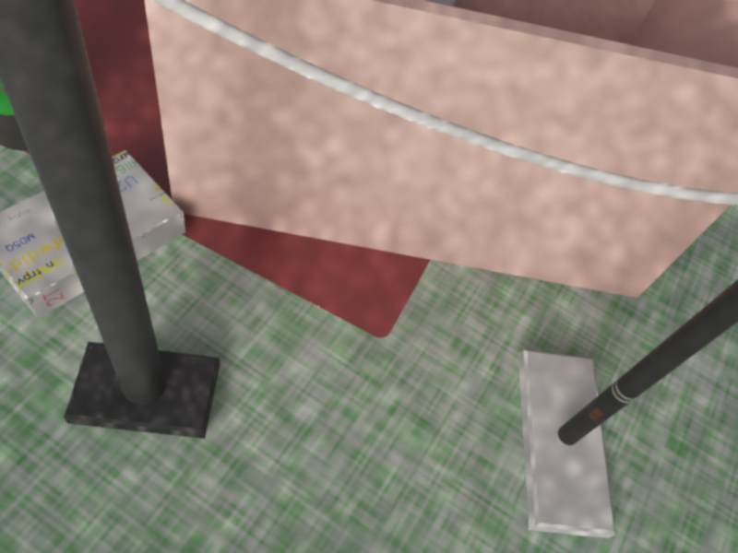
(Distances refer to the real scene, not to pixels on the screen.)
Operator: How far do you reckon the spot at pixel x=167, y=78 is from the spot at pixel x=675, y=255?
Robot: 37.8 cm.
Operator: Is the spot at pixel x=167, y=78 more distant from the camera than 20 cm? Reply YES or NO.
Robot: YES.
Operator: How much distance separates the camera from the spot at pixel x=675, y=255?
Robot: 50.0 cm.
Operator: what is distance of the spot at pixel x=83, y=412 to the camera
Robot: 41.9 cm.
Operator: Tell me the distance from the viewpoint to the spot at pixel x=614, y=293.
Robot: 55.2 cm.
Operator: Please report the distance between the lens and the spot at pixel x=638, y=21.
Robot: 62.1 cm.
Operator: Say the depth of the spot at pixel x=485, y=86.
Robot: 38.8 cm.
